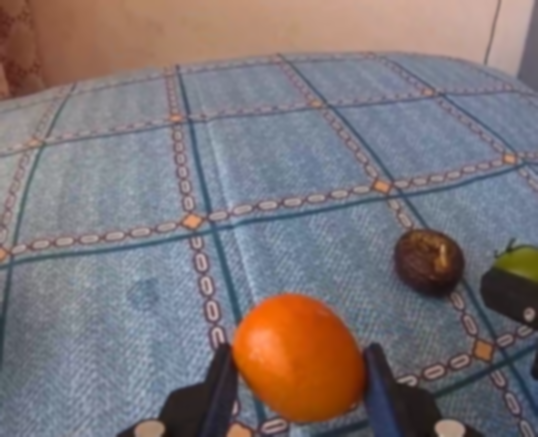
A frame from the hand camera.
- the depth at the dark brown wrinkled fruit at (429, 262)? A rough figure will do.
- 191 millimeters.
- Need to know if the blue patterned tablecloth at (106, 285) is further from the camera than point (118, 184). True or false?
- False.
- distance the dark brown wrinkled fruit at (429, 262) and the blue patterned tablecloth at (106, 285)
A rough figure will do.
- Roughly 171 millimeters in a straight line.
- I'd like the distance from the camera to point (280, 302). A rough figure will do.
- 111 millimeters.
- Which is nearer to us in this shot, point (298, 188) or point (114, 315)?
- It's point (114, 315).
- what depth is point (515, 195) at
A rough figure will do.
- 261 millimeters or so.
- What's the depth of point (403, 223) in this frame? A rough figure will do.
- It's roughly 241 millimeters from the lens.
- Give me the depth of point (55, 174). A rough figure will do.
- Roughly 268 millimeters.
